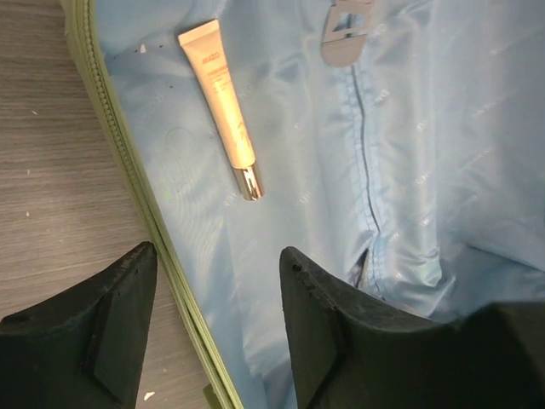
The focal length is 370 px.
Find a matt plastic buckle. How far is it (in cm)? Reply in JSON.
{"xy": [341, 43], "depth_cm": 27.7}
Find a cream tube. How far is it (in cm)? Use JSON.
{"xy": [201, 43], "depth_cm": 22.9}
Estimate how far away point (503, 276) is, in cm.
42.3
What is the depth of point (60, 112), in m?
0.219
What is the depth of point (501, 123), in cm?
37.9
